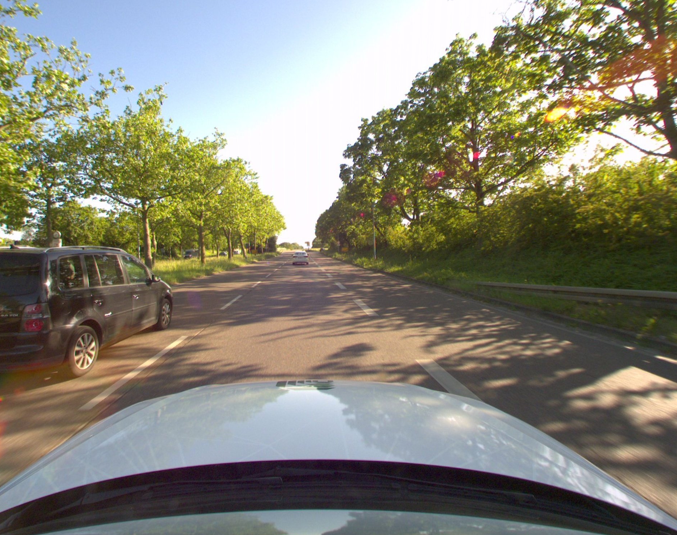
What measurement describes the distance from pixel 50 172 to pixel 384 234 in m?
32.1

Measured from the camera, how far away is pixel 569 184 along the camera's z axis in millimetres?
13427

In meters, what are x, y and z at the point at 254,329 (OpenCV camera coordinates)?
(-1.76, 1.26, 7.10)

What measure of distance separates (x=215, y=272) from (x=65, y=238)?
43126 mm

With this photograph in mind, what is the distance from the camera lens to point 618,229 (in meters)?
10.7

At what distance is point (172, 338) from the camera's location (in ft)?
20.5

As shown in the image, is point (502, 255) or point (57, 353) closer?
point (57, 353)

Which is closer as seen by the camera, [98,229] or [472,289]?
[472,289]

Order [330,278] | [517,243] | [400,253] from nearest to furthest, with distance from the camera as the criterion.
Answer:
[517,243] < [330,278] < [400,253]

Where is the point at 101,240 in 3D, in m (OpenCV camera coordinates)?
(-39.01, -4.22, 53.34)

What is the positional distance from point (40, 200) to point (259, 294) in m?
11.9

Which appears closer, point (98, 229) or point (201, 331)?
point (201, 331)

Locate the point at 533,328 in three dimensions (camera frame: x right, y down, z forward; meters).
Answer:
(3.74, 1.16, 7.40)

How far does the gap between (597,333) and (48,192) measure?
20.7m

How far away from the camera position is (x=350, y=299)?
11562 millimetres

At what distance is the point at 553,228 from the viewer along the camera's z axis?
528 inches

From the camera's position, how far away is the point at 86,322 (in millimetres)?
4223

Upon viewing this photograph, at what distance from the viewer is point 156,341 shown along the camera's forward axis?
6034mm

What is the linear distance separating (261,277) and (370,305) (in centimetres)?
1304

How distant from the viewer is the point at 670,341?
19.4 ft

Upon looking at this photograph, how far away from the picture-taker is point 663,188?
1068cm

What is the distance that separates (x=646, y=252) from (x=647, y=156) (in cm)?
361

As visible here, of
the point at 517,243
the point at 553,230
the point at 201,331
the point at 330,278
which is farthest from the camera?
the point at 330,278
